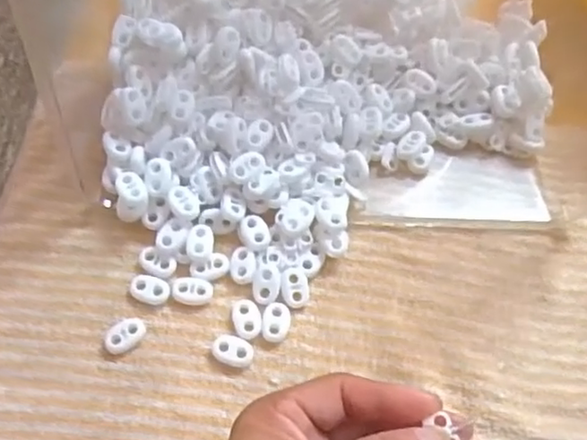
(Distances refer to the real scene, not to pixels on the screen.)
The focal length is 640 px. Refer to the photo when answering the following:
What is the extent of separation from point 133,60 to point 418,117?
0.18 meters

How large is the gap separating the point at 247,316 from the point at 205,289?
0.097ft

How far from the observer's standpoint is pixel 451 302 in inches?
14.41

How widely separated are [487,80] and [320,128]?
11.5 centimetres

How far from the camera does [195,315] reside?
1.166 feet

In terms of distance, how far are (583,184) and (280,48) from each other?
0.21 metres

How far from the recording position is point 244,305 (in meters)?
0.35

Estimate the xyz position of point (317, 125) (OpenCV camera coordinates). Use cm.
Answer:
(1.4, -5.7, 38.7)

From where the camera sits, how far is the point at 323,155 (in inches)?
14.96

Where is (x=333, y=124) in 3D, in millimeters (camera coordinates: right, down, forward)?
(24, -58, 389)

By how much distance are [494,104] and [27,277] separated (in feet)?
0.99

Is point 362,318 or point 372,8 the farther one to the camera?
point 372,8

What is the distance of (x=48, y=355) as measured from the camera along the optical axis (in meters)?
0.34

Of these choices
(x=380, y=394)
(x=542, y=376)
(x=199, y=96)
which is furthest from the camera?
(x=199, y=96)

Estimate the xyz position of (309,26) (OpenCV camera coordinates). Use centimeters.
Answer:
(1.0, -12.1, 40.6)

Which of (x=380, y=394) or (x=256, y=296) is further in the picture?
(x=256, y=296)

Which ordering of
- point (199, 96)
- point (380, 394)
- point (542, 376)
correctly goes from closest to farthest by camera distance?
point (380, 394) → point (542, 376) → point (199, 96)

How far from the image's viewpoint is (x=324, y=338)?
353mm

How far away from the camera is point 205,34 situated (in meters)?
0.39

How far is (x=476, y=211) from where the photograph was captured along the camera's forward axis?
395 mm

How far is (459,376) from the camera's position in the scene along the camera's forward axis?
0.35m

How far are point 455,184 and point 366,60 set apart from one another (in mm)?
96

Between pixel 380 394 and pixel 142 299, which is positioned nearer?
pixel 380 394
